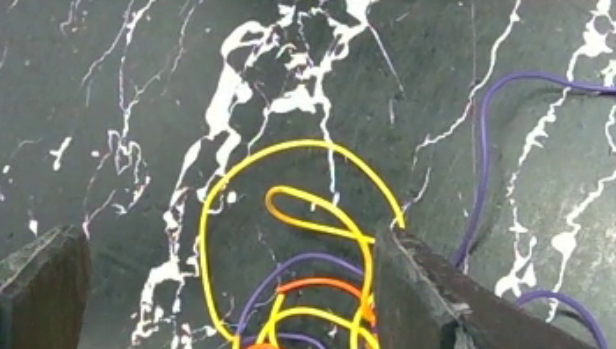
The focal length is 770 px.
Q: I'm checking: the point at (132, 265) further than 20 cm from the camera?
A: Yep.
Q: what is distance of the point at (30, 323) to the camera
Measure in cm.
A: About 11.1 cm.
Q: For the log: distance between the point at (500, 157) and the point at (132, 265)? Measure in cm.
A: Close to 15.0 cm.
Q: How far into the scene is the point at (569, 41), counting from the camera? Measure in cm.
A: Roughly 26.7 cm from the viewpoint.
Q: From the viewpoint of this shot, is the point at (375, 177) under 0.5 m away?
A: Yep.
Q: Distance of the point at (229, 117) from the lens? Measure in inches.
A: About 12.2 in from the camera.
